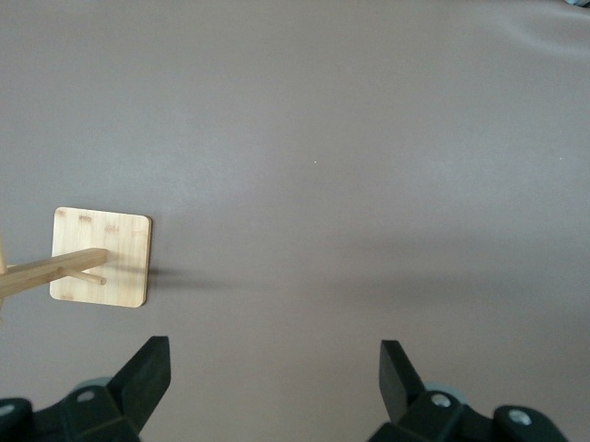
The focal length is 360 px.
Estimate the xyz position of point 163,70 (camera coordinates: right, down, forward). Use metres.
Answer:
(-0.228, -0.262, 0.602)

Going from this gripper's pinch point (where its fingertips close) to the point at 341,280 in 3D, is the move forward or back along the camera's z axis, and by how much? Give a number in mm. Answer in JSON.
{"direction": "forward", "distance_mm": 467}

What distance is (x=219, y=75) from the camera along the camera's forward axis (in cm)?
60.4

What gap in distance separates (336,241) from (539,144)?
1.305 feet

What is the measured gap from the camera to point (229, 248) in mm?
623

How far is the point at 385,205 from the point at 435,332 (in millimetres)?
248

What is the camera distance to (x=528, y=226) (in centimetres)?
63.4

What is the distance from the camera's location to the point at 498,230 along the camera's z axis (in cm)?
63.3

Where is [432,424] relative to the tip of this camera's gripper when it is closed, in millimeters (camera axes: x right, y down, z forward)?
(47, -8, -68)

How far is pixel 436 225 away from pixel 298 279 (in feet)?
0.860

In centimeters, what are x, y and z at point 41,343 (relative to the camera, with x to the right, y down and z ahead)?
(-45.4, 20.9, 62.5)

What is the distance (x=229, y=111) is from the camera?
0.609 metres

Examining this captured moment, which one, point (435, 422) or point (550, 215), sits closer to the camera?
point (435, 422)

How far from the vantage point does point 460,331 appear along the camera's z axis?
2.106 ft

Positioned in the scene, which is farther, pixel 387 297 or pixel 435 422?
pixel 387 297

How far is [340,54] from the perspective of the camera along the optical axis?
1.992 feet

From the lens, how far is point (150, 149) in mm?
609

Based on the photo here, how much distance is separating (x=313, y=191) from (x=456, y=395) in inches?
17.95

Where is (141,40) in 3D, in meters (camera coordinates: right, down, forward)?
(-0.264, -0.311, 0.598)

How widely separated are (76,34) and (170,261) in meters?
0.414

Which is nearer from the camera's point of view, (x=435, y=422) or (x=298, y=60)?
(x=435, y=422)

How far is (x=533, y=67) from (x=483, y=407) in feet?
2.018

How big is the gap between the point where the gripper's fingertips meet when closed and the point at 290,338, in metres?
0.492

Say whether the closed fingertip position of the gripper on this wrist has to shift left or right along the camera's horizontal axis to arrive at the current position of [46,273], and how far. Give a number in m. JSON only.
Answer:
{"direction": "left", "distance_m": 0.306}

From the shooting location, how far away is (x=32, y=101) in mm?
600
